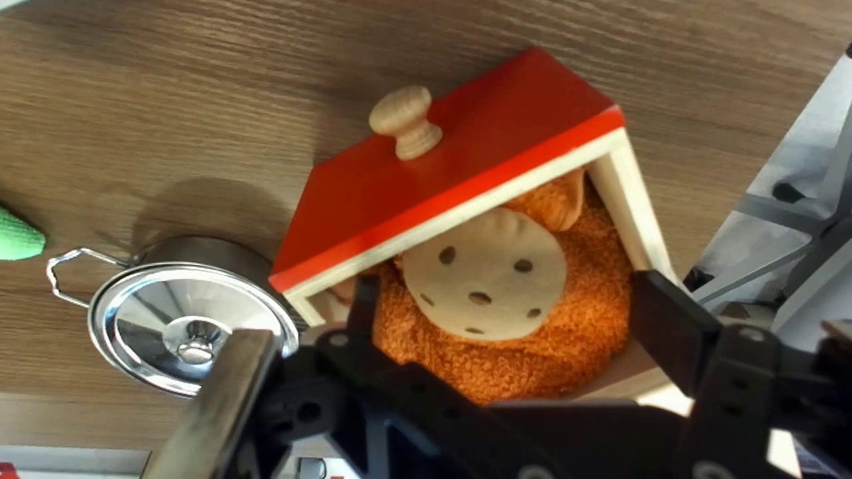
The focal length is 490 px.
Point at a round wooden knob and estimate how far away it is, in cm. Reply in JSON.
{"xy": [397, 115], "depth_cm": 16.7}
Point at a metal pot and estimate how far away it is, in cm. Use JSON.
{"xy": [190, 293], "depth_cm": 23.1}
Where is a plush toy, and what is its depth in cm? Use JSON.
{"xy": [504, 301], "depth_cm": 16.1}
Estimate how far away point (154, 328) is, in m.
0.242
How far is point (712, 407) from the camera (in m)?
0.085
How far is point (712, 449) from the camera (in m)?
0.073
